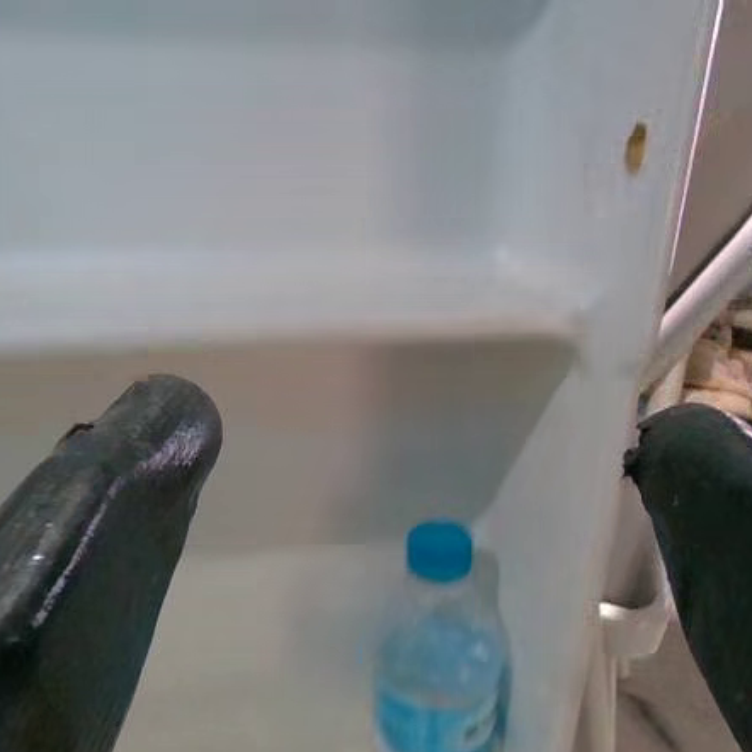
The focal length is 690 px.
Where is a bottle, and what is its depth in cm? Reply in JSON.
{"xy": [444, 664], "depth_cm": 32.1}
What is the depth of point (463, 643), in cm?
32.2
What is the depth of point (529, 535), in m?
0.307
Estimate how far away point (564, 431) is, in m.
0.280
